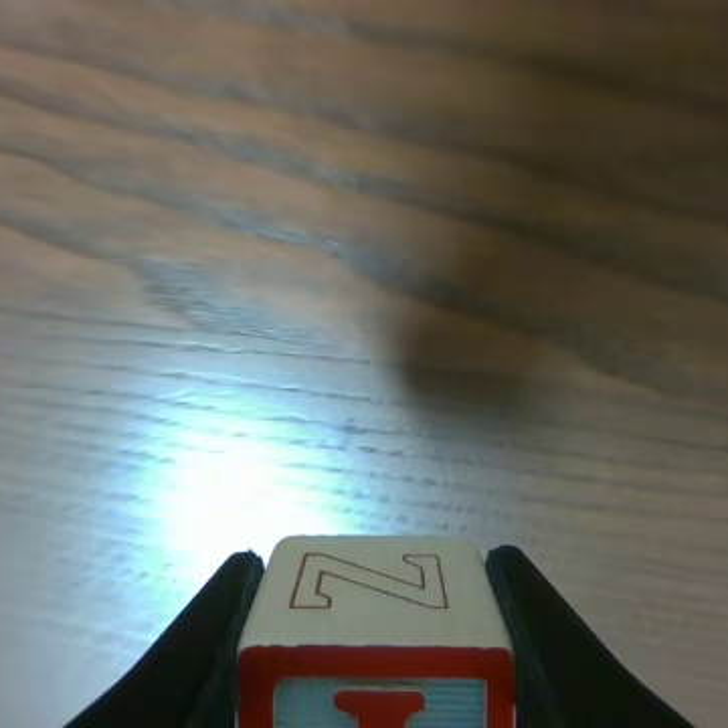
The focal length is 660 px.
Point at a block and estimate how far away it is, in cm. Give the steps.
Location: (377, 650)
Opposite edges: (243, 631), (506, 631)
Span in pixels = 506 − 243 = 263 px
True span ≈ 2.9 cm
Distance = focal length × true span ÷ span in pixels = 660 × 2.9 ÷ 263 = 7.3 cm
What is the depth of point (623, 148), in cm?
12.3
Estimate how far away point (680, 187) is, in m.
0.123
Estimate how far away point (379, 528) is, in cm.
14.6
